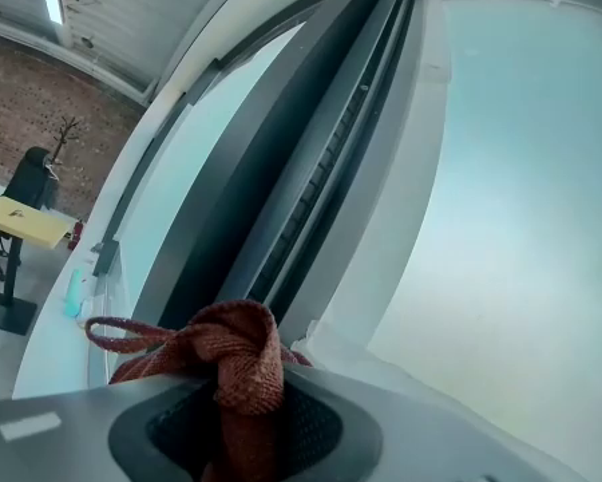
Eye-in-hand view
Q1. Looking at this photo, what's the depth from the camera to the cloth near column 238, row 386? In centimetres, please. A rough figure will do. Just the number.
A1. 7

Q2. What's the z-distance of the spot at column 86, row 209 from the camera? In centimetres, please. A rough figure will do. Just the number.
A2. 214

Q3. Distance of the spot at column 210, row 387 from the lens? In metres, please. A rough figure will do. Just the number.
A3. 0.07

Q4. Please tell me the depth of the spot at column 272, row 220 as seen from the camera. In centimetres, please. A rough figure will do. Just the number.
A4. 14

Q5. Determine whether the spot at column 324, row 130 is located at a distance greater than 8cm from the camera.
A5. yes

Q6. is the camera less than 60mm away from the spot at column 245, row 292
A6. no

